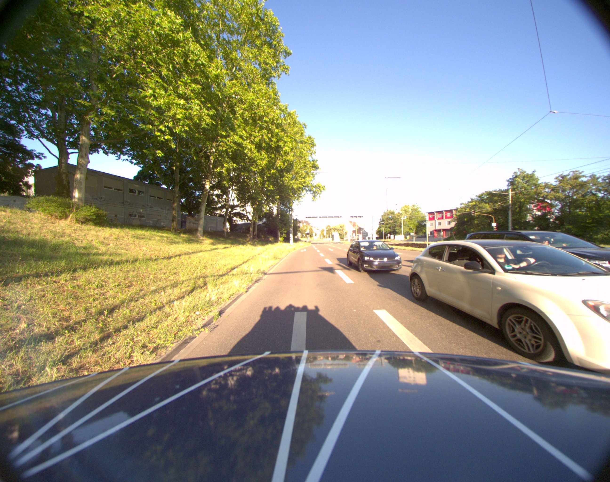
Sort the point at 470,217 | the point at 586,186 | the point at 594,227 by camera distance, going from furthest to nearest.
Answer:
the point at 470,217 > the point at 586,186 > the point at 594,227

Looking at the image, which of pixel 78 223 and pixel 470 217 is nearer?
pixel 78 223

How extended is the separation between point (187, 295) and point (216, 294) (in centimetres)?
90

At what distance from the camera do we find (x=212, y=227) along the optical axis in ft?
127

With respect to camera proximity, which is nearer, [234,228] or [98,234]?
[98,234]

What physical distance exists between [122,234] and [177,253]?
11.8 feet

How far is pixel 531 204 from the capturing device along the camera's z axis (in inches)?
1618

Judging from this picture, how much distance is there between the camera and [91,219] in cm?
1089

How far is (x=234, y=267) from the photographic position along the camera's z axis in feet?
38.2

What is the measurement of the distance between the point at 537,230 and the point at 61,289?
61107mm

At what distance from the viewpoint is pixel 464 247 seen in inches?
175

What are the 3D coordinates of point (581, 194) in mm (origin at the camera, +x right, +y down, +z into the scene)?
(49070, -8737, 38181)

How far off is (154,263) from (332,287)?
7.37 m

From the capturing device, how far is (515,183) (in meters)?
45.0

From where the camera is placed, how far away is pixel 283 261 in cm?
1622

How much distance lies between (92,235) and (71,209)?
84.0 inches

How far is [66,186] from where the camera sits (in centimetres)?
1687

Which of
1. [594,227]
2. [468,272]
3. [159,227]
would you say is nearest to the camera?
[468,272]

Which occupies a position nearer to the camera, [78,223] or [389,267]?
[389,267]

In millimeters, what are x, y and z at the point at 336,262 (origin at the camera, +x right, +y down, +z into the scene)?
(2120, 1308, 14978)

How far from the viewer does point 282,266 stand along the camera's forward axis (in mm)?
13358

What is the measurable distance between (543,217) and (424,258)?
54.1 m

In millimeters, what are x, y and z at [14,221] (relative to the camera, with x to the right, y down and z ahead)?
(-11218, -843, 8248)
